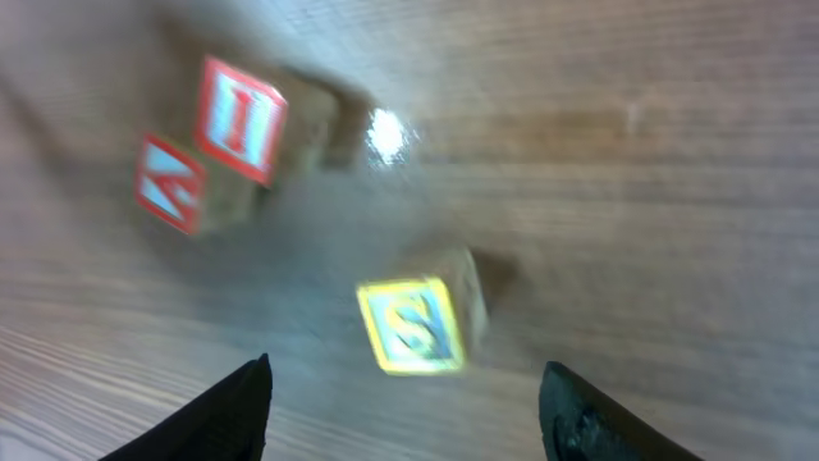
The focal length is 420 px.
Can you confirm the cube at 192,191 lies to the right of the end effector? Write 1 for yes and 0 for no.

0

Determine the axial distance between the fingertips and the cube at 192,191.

Around 64 millimetres.

